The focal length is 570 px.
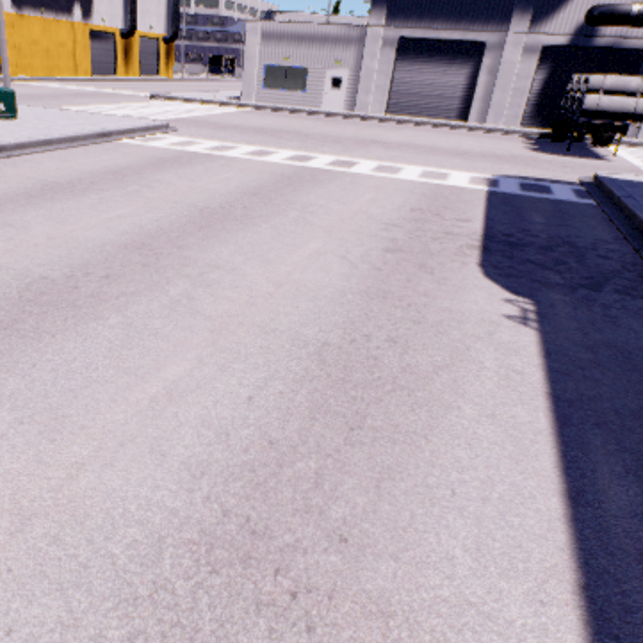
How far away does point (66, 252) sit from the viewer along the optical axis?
313 inches

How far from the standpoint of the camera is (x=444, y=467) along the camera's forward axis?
4520 millimetres

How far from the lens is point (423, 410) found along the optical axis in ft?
17.3

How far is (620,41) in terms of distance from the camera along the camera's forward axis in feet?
114

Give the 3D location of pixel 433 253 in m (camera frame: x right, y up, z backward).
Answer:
(1.80, 1.11, -10.13)

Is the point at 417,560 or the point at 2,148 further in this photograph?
the point at 2,148

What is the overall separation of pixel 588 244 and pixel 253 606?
10792 mm

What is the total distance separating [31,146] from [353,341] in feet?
44.6

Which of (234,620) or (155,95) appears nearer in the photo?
(234,620)

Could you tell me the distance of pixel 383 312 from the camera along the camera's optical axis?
734cm

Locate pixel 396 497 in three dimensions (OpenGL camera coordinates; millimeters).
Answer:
(500, -1249, -4090)

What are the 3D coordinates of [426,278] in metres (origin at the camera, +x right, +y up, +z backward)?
(1.47, 0.60, -8.81)

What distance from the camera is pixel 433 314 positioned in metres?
7.50

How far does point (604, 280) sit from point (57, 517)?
8.99 m

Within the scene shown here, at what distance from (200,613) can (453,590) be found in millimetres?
1481

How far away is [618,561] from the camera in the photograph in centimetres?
389

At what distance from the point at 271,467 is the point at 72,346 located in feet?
8.50

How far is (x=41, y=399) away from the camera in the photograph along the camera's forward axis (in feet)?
14.6

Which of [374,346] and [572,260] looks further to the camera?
[572,260]

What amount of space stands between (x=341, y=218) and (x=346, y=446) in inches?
310

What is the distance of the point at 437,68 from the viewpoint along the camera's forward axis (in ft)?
123

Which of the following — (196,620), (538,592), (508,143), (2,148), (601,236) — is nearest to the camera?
(196,620)

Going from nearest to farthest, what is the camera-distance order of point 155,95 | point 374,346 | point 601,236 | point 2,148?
1. point 374,346
2. point 601,236
3. point 2,148
4. point 155,95
